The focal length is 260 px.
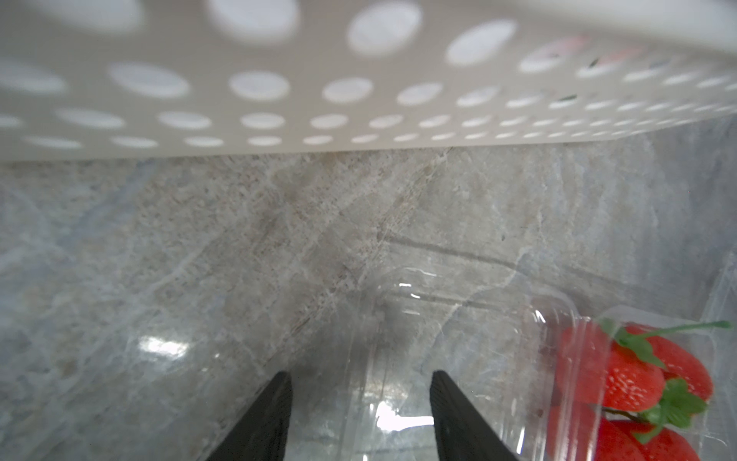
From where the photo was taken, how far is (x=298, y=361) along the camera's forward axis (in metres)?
0.098

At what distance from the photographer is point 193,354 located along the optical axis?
0.087m

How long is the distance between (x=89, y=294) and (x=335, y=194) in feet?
0.269

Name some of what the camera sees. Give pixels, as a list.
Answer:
- perforated white basket (358, 119)

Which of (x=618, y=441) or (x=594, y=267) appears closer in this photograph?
(x=618, y=441)

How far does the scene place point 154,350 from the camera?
83 mm

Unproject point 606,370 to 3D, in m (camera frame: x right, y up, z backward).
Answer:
(0.115, -0.060, -0.120)

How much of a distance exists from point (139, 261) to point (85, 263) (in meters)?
0.014

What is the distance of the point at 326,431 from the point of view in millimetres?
103

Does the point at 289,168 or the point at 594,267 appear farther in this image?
the point at 594,267

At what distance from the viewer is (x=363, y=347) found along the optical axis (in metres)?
0.107

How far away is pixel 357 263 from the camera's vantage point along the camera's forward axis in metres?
0.105

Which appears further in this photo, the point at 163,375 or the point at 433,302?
the point at 433,302

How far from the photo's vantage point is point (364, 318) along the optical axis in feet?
0.349

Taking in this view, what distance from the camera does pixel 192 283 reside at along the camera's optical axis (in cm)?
8.6

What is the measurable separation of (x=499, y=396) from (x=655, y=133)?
191 millimetres

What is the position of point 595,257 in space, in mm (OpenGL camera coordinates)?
(140, -13, -154)

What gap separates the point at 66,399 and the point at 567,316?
0.218 meters
